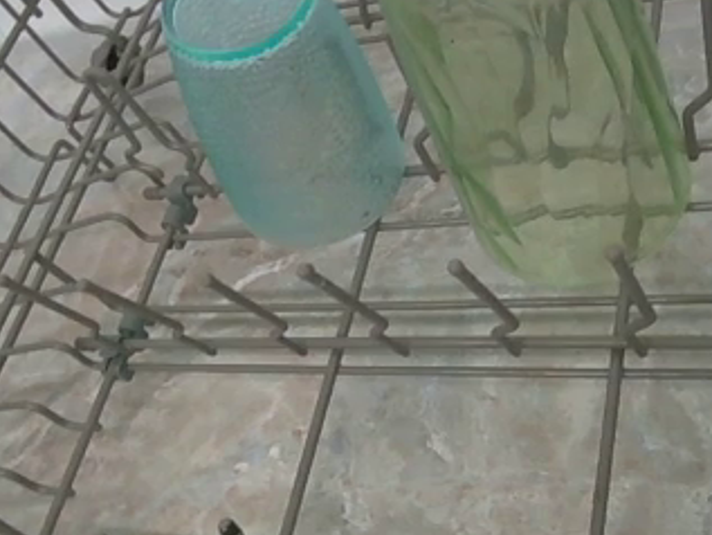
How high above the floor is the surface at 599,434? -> about 0.000 m
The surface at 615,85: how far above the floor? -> about 0.115 m
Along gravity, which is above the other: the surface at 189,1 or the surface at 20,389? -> the surface at 189,1
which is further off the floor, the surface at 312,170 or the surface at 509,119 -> the surface at 509,119
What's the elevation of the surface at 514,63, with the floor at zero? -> about 0.139 m
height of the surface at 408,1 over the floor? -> about 0.163 m
